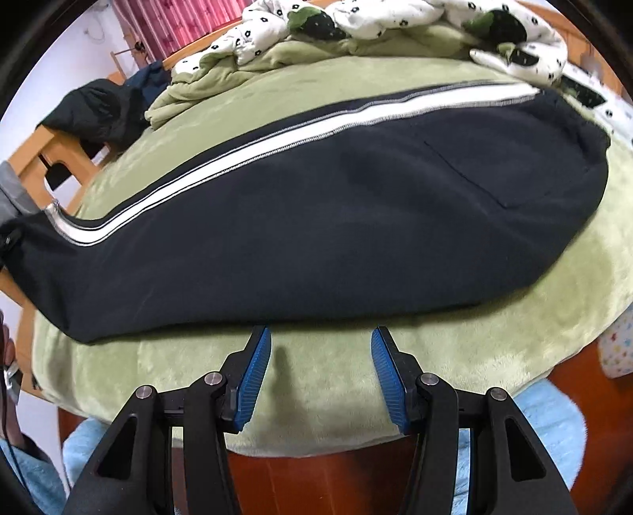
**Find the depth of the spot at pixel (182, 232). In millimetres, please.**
around 212 mm

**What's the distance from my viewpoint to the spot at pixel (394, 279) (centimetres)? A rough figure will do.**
around 14 cm

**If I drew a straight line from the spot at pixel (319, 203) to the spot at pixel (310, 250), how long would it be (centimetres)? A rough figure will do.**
around 5 cm

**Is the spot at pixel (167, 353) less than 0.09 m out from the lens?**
no

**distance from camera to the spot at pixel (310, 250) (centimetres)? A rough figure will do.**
around 16 cm

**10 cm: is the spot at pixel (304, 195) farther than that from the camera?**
yes

